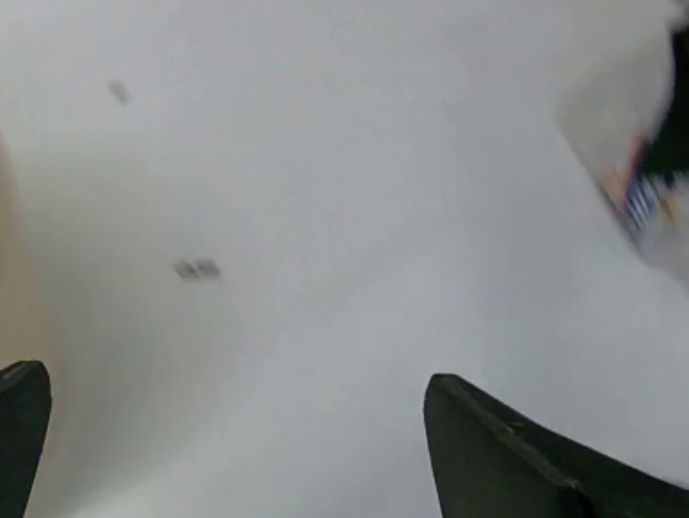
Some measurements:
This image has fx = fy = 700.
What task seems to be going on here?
Unclear, perhaps moving a gripper over a white surface

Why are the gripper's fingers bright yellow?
The gripper's fingers are not yellow; they are black or very dark.

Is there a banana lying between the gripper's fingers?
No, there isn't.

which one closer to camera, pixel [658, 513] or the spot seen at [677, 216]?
Pixel [658, 513] is in front.

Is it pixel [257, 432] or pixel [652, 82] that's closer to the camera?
Looks like pixel [257, 432].

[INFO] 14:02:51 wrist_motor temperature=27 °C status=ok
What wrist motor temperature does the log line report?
The log line reports a wrist motor temperature of 27 °C.

